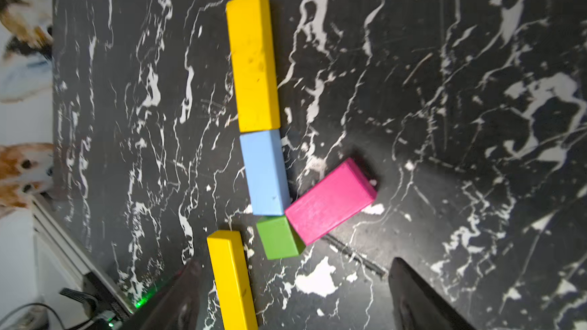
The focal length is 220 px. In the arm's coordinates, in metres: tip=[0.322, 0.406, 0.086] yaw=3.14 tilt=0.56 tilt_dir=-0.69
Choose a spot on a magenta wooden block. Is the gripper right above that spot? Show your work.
Magenta wooden block: pixel (330, 200)
Spot straight below the gripper: (336, 215)
Error right in the picture ≈ -0.005 m
Error up in the picture ≈ 0.009 m
Picture right, in the arm's axes = (cos(yaw), sin(yaw)) = (cos(3.14), sin(3.14)) = (-1.000, 0.002)
Picture up, in the arm's axes = (-sin(yaw), cos(yaw)) = (-0.002, -1.000)
Move = error right · picture right + error up · picture up = -0.005 · (-1.000, 0.002) + 0.009 · (-0.002, -1.000) = (0.005, -0.009) m
Target = tip + move = (0.322, 0.406) + (0.005, -0.009) = (0.327, 0.397) m
Length of the move = √(0.005² + (-0.009)²) = 0.010 m
Lined up (within 0.02 m)? 0.010 < 0.02, so yes
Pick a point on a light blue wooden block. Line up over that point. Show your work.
Light blue wooden block: pixel (264, 174)
Spot straight below the gripper: (336, 215)
Error right in the picture ≈ -0.056 m
Error up in the picture ≈ 0.020 m
Picture right, in the arm's axes = (cos(yaw), sin(yaw)) = (cos(3.14), sin(3.14)) = (-1.000, 0.002)
Picture up, in the arm's axes = (-sin(yaw), cos(yaw)) = (-0.002, -1.000)
Move = error right · picture right + error up · picture up = -0.056 · (-1.000, 0.002) + 0.020 · (-0.002, -1.000) = (0.056, -0.020) m
Target = tip + move = (0.322, 0.406) + (0.056, -0.020) = (0.378, 0.386) m
Length of the move = √(0.056² + (-0.020)²) = 0.059 m
Lined up already (within 0.02 m)? 0.059 ≥ 0.02, so no
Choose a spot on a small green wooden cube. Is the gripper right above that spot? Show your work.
Small green wooden cube: pixel (278, 237)
Spot straight below the gripper: (336, 215)
Error right in the picture ≈ -0.045 m
Error up in the picture ≈ -0.025 m
Picture right, in the arm's axes = (cos(yaw), sin(yaw)) = (cos(3.14), sin(3.14)) = (-1.000, 0.002)
Picture up, in the arm's axes = (-sin(yaw), cos(yaw)) = (-0.002, -1.000)
Move = error right · picture right + error up · picture up = -0.045 · (-1.000, 0.002) + (-0.025) · (-0.002, -1.000) = (0.045, 0.025) m
Target = tip + move = (0.322, 0.406) + (0.045, 0.025) = (0.367, 0.431) m
Length of the move = √(0.045² + 0.025²) = 0.051 m
Lined up (within 0.02 m)? 0.051 ≥ 0.02, so no
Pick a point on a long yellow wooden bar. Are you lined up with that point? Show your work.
Long yellow wooden bar: pixel (252, 60)
Spot straight below the gripper: (336, 215)
Error right in the picture ≈ -0.063 m
Error up in the picture ≈ 0.097 m
Picture right, in the arm's axes = (cos(yaw), sin(yaw)) = (cos(3.14), sin(3.14)) = (-1.000, 0.002)
Picture up, in the arm's axes = (-sin(yaw), cos(yaw)) = (-0.002, -1.000)
Move = error right · picture right + error up · picture up = -0.063 · (-1.000, 0.002) + 0.097 · (-0.002, -1.000) = (0.063, -0.097) m
Target = tip + move = (0.322, 0.406) + (0.063, -0.097) = (0.385, 0.309) m
Length of the move = √(0.063² + (-0.097)²) = 0.116 m
Lined up (within 0.02 m)? 0.116 ≥ 0.02, so no
